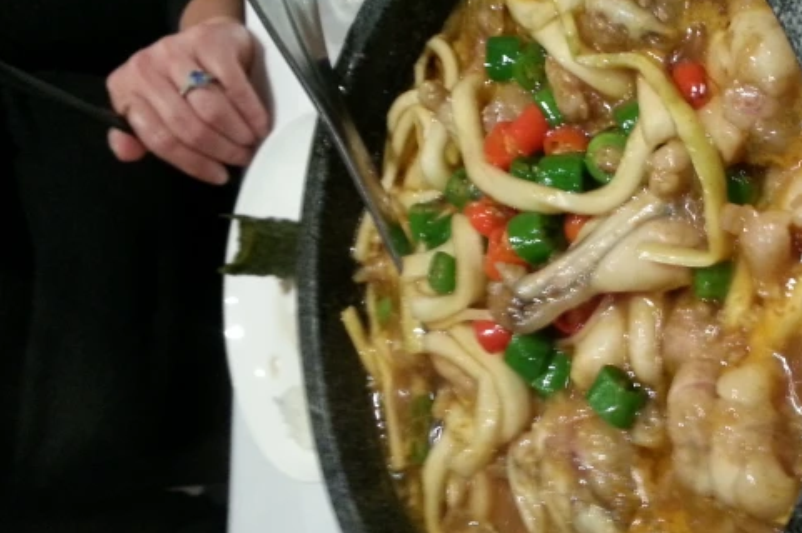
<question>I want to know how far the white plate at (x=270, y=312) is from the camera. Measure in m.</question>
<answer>0.687 m</answer>
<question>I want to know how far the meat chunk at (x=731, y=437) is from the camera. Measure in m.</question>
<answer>0.435 m</answer>
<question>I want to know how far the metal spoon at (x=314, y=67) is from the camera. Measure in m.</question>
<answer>0.559 m</answer>
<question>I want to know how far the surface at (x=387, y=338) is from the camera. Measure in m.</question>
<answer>0.572 m</answer>
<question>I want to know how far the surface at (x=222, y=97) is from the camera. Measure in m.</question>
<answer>0.705 m</answer>
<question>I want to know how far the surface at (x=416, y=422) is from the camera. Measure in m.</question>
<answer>0.561 m</answer>
